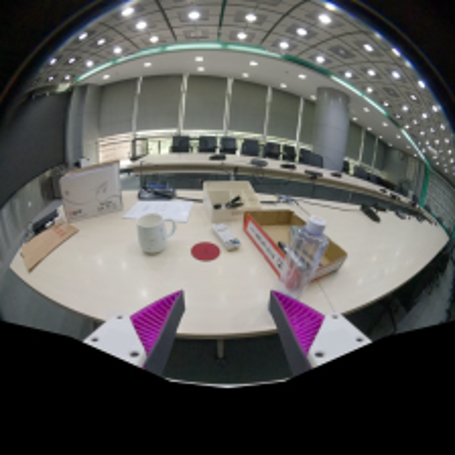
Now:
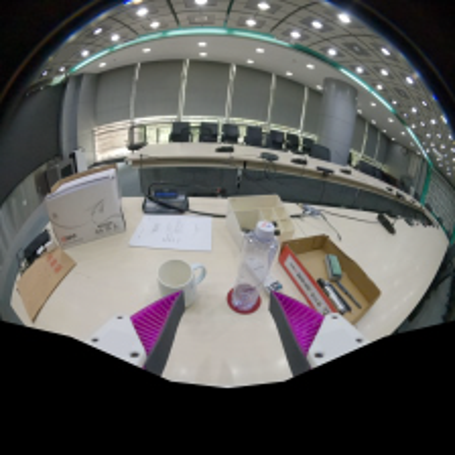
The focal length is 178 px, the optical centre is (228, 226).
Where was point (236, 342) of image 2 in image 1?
[192, 279]
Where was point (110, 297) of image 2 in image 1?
[101, 248]
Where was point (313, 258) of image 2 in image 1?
[279, 230]
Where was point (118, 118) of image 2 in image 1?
[121, 131]
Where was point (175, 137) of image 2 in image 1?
[175, 149]
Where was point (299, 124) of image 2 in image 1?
[295, 136]
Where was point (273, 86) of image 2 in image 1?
[269, 99]
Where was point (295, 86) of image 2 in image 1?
[291, 98]
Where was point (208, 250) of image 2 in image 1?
[184, 221]
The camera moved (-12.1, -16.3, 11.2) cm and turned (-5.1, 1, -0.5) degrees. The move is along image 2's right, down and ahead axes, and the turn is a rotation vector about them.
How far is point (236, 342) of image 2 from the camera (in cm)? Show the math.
In image 1: (192, 279)
Lens distortion: too large to triangulate
Depth ≈ 33.5 cm
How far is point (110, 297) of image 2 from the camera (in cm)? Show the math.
In image 1: (101, 248)
Lens distortion: too large to triangulate
Depth ≈ 37.0 cm
